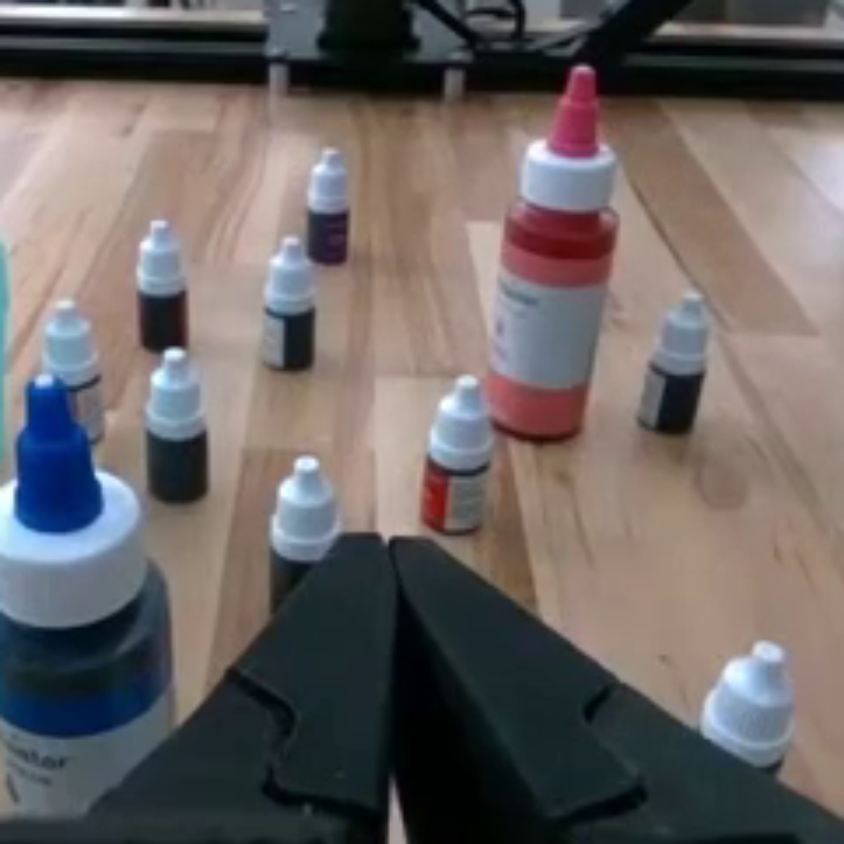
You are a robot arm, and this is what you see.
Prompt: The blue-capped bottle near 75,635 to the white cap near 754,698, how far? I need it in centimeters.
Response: Approx. 14.2 centimeters

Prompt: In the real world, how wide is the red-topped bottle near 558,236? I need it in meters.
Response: Approx. 0.032 meters

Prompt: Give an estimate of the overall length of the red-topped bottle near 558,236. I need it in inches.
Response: Approx. 4.7 inches

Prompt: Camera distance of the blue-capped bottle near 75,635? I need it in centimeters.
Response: Approx. 18.6 centimeters

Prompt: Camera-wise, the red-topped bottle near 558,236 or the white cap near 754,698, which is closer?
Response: The white cap

